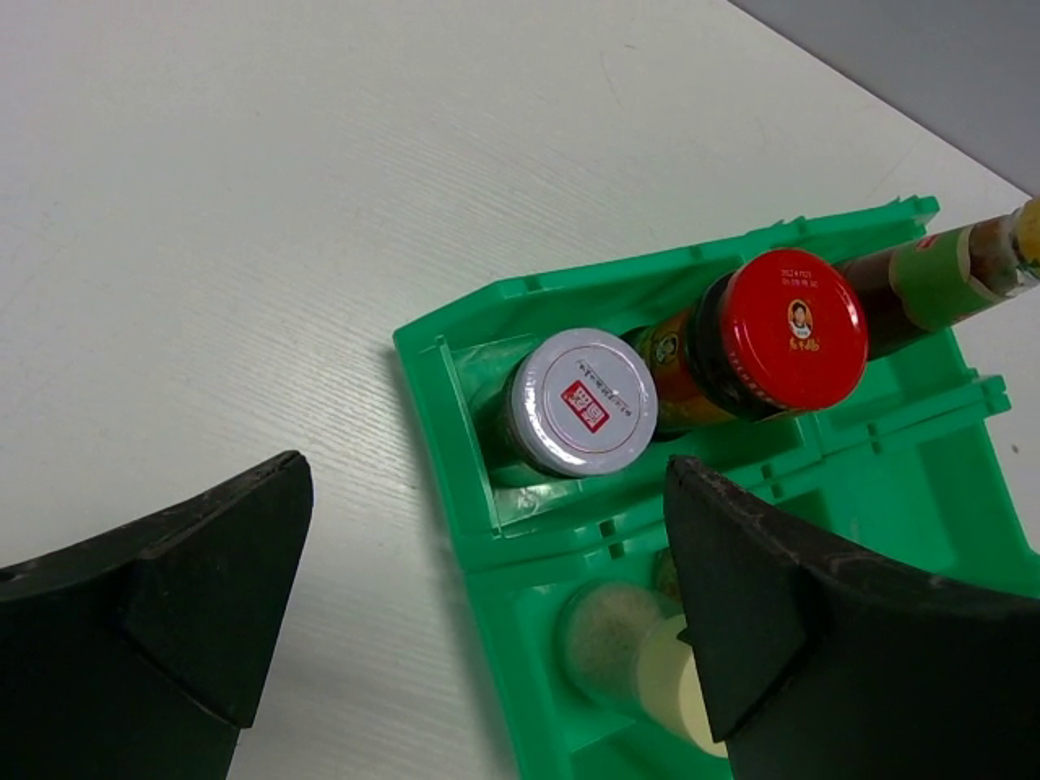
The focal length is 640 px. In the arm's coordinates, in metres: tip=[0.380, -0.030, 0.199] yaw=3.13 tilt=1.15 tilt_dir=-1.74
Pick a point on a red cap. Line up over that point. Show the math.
Red cap: at (792, 316)
Spot straight below the gripper: (375, 510)
Gap right in the picture ~ 0.136 m
Gap up in the picture ~ 0.070 m
Picture right, in the arm's axes = (cos(yaw), sin(yaw)) = (cos(3.13), sin(3.13)) = (-1.000, 0.012)
Picture up, in the arm's axes = (-sin(yaw), cos(yaw)) = (-0.012, -1.000)
Move = gap right * picture right + gap up * picture up = 0.136 * (-1.000, 0.012) + 0.070 * (-0.012, -1.000) = (-0.137, -0.068) m
New position = tip + move = (0.380, -0.030) + (-0.137, -0.068) = (0.243, -0.098) m
Distance to move = sqrt((-0.137)**2 + (-0.068)**2) = 0.153 m
Already lined up (within 0.02 m)? 0.153 >= 0.02, so no
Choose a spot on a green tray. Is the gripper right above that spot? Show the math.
Green tray: at (894, 470)
Spot straight below the gripper: (375, 510)
Gap right in the picture ~ 0.340 m
Gap up in the picture ~ 0.033 m
Picture right, in the arm's axes = (cos(yaw), sin(yaw)) = (cos(3.13), sin(3.13)) = (-1.000, 0.012)
Picture up, in the arm's axes = (-sin(yaw), cos(yaw)) = (-0.012, -1.000)
Move = gap right * picture right + gap up * picture up = 0.340 * (-1.000, 0.012) + 0.033 * (-0.012, -1.000) = (-0.340, -0.029) m
New position = tip + move = (0.380, -0.030) + (-0.340, -0.029) = (0.040, -0.059) m
Distance to move = sqrt((-0.340)**2 + (-0.029)**2) = 0.341 m
Lined up (within 0.02 m)? 0.341 >= 0.02, so no
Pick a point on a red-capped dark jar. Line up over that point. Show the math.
Red-capped dark jar: at (771, 342)
Spot straight below the gripper: (375, 510)
Gap right in the picture ~ 0.126 m
Gap up in the picture ~ 0.057 m
Picture right, in the arm's axes = (cos(yaw), sin(yaw)) = (cos(3.13), sin(3.13)) = (-1.000, 0.012)
Picture up, in the arm's axes = (-sin(yaw), cos(yaw)) = (-0.012, -1.000)
Move = gap right * picture right + gap up * picture up = 0.126 * (-1.000, 0.012) + 0.057 * (-0.012, -1.000) = (-0.127, -0.055) m
New position = tip + move = (0.380, -0.030) + (-0.127, -0.055) = (0.253, -0.085) m
Distance to move = sqrt((-0.127)**2 + (-0.055)**2) = 0.138 m
Already lined up (within 0.02 m)? 0.138 >= 0.02, so no
